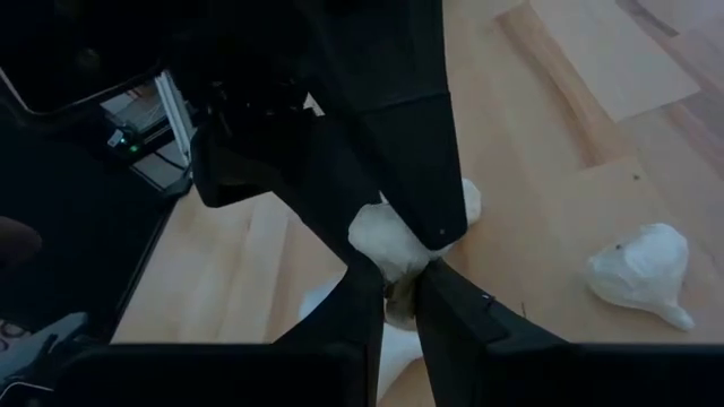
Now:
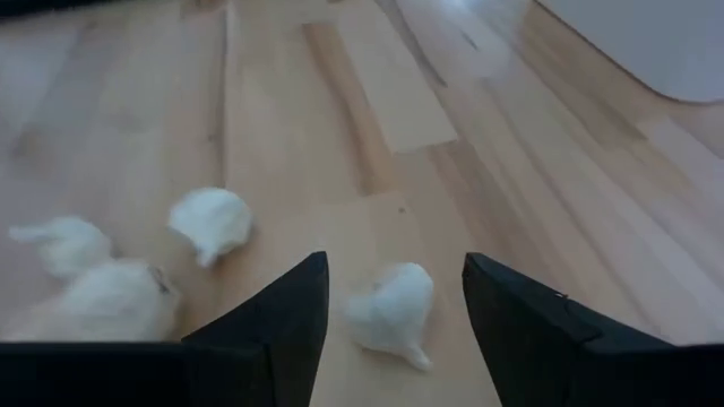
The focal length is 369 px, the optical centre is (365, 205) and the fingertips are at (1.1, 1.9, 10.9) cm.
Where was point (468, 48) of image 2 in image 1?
out of view
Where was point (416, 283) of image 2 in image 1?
[666, 241]
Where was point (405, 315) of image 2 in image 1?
[655, 271]
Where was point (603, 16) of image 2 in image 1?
out of view
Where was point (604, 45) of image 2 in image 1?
out of view
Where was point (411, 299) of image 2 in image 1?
[662, 257]
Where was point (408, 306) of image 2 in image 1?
[659, 262]
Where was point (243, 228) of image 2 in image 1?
[477, 208]
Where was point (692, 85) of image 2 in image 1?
out of view
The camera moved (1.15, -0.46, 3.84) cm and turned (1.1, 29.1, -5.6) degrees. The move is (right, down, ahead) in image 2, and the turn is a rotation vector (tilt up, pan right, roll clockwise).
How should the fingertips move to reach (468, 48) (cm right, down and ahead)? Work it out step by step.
In image 1: out of view, so can't triangulate
Depth by eye: about 27.2 cm
Right of the camera: about 7.7 cm
Down from the camera: about -11.7 cm
From the fingertips = (right, down, depth) - fingertips = (7.7, -11.7, 27.2) - (1.1, 1.9, 10.9) = (6.6, -13.6, 16.3) cm
Between the fingers? no
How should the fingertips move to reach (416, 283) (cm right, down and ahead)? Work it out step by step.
In image 1: (666, 241)
Lens distortion: small
With the camera's turn undone = (666, 241) rotated by (-1.1, -29.1, 5.6) degrees = (427, 255)
Disparity in y = 255 - 283 = -28 px
Pixels from centre = 255 - 205 = 50 px
Depth = (focal length * move down - pixels from centre * move ahead) / disparity = (369 * (-0.46) - 50 * 3.84) / (-28) = (-169.74 - 192) / (-28) = -361.74 / (-28) = 12.9 cm
Right of the camera = (x - centre x) * depth / focal length = (416 - 365) * 12.9 / 369 = 1.8 cm
Down from the camera = (y - centre y) * depth / focal length = (283 - 205) * 12.9 / 369 = 2.7 cm
From the fingertips = (right, down, depth) - fingertips = (1.8, 2.7, 12.9) - (1.1, 1.9, 10.9) = (0.7, 0.8, 2.0) cm
Between the fingers? no
